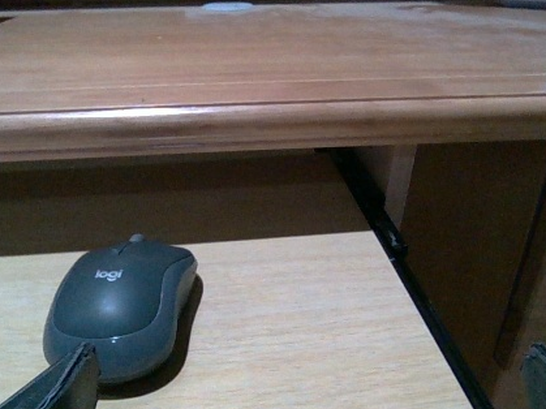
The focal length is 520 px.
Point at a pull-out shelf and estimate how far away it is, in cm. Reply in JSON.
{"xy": [289, 321], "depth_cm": 24.7}
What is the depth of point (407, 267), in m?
0.287
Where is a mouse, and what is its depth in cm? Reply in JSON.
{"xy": [123, 306], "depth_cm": 20.3}
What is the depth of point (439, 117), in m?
0.278
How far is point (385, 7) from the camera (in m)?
0.625
